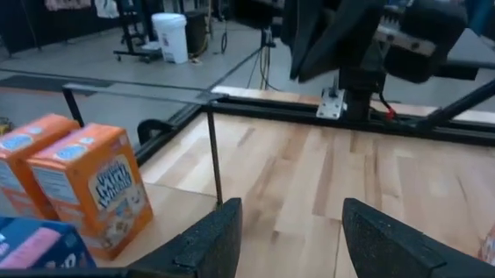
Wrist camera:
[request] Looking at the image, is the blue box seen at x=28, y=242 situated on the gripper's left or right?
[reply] I'm going with left.
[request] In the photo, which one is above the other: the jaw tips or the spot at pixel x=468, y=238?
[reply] In the photo, the jaw tips are above the spot at pixel x=468, y=238.
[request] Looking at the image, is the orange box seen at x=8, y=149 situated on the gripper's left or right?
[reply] I'm going with left.
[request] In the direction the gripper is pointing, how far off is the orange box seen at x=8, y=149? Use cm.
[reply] That'd be 13.7 cm.
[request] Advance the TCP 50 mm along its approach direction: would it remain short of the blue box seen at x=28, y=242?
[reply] no
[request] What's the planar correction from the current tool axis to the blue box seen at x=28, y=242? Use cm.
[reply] Go 14.5 cm left and 4.2 cm down.
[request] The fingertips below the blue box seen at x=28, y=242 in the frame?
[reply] No.
